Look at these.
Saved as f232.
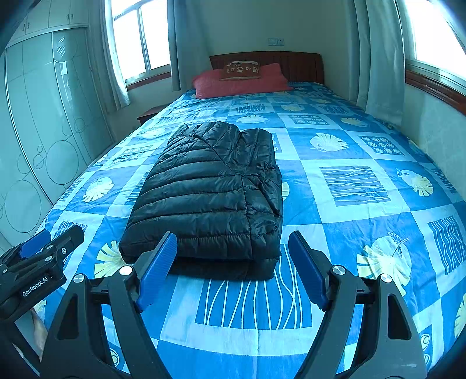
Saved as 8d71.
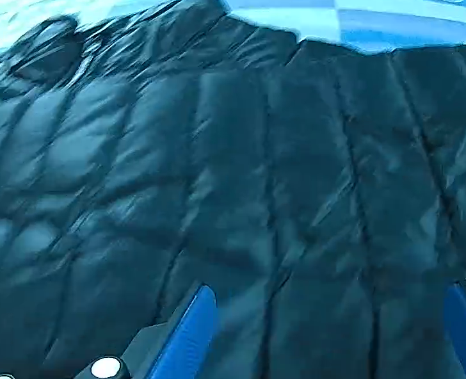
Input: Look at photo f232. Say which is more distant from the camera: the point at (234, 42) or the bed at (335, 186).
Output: The point at (234, 42)
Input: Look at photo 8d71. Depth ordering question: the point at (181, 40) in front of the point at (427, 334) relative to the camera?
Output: Nope
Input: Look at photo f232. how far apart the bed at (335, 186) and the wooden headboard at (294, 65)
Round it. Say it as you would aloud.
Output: One hundred sixty-four centimetres
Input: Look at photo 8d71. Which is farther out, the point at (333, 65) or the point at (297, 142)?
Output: The point at (333, 65)
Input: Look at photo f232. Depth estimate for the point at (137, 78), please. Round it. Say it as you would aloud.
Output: One hundred seventy-four centimetres
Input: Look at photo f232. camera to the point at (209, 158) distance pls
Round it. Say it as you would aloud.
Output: Thirty-two centimetres
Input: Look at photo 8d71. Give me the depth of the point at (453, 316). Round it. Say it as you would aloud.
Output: Nine centimetres
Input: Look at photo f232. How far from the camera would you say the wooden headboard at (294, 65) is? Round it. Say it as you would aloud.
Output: One hundred forty-one centimetres
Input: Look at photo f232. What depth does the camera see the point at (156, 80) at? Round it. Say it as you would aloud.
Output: One hundred sixty-seven centimetres
